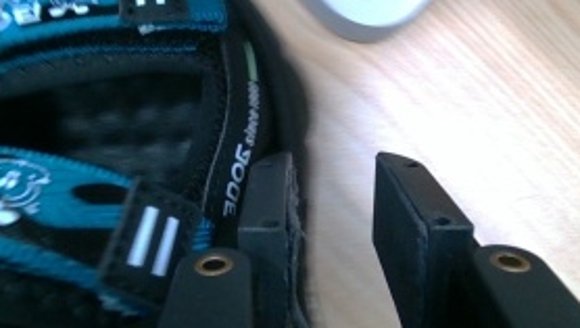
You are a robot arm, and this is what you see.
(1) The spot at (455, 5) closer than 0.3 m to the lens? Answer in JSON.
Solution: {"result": true}
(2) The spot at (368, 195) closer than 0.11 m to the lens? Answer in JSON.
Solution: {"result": false}
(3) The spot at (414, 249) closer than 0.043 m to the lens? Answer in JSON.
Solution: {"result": false}
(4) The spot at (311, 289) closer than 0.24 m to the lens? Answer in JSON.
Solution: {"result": true}
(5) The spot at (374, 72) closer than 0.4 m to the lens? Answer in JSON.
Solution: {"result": true}
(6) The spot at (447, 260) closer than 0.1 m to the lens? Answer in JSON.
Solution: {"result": true}
